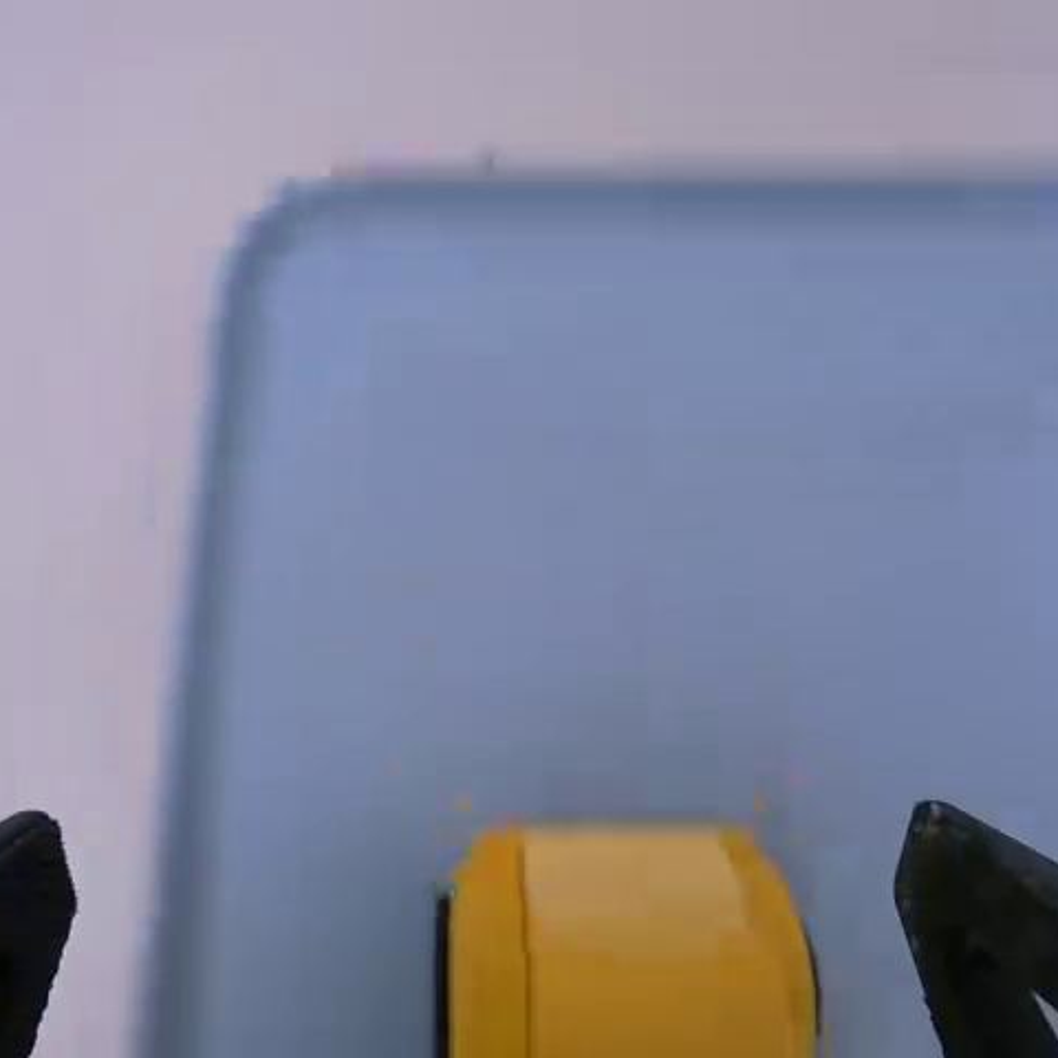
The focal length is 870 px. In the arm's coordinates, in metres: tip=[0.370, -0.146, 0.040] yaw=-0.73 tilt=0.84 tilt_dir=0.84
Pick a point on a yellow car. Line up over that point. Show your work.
Yellow car: pixel (611, 942)
Going straight down, the gripper lands at: (482, 866)
Offset right in the image ≈ 0.018 m
Offset up in the image ≈ -0.011 m
Image right, in the arm's axes = (cos(yaw), sin(yaw)) = (cos(-0.73), sin(-0.73)) = (0.745, -0.667)
Image up, in the arm's axes = (-sin(yaw), cos(yaw)) = (0.667, 0.745)
Move = offset right × image right + offset up × image up = 0.018 × (0.745, -0.667) + (-0.011) × (0.667, 0.745) = (0.006, -0.020) m
New position = tip + move = (0.370, -0.146) + (0.006, -0.020) = (0.376, -0.166) m
Distance to move = √(0.006² + (-0.020)²) = 0.021 m
Lined up before the move (within 0.02 m)? 0.021 ≥ 0.02, so no
